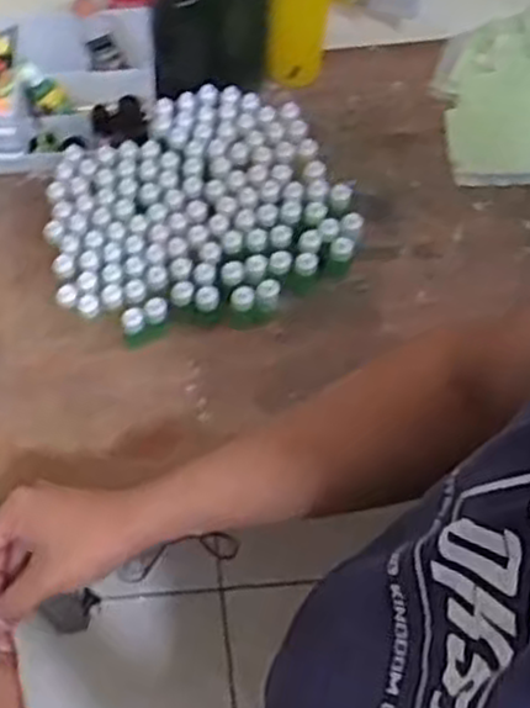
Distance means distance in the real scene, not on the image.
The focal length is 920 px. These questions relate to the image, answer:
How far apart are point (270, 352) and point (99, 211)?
21.4cm

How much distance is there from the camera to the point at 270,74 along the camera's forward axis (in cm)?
98.6

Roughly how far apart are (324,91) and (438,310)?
0.281 meters

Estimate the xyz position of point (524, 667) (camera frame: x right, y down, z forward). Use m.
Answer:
(0.073, 0.088, 0.299)

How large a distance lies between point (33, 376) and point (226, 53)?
1.279 ft

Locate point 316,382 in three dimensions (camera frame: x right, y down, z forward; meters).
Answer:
(0.045, 0.024, 0.890)

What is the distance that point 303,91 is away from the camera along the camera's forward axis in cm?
99.5

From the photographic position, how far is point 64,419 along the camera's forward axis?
33.84 inches

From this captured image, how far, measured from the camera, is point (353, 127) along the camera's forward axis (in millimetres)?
980

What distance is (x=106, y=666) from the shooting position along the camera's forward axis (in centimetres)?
143.8

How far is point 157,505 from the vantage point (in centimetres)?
59.2

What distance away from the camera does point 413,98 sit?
1.020 m

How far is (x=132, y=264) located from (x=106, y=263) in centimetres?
2.5

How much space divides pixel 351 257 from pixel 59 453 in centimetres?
32.7

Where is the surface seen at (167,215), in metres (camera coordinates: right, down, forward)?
(-0.096, -0.136, 0.887)

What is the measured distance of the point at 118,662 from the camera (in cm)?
144.4

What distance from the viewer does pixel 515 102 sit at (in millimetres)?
976
